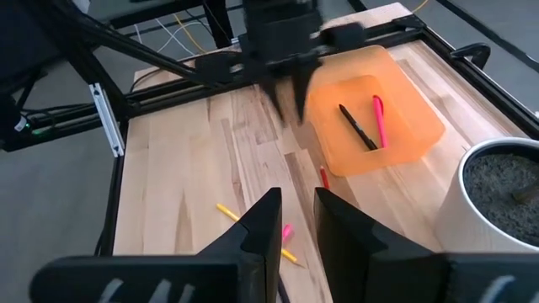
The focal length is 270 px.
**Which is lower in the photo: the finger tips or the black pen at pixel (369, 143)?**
In the photo, the finger tips appear lower than the black pen at pixel (369, 143).

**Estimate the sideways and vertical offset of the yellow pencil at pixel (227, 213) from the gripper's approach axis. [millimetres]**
Move 90 millimetres left and 203 millimetres down.

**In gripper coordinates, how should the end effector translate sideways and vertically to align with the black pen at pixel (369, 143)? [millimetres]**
Shift 161 millimetres right and 106 millimetres down.

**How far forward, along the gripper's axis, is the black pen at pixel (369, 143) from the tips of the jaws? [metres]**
0.375 metres.

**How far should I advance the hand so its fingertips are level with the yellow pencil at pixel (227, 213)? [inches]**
Roughly 11.6 inches.

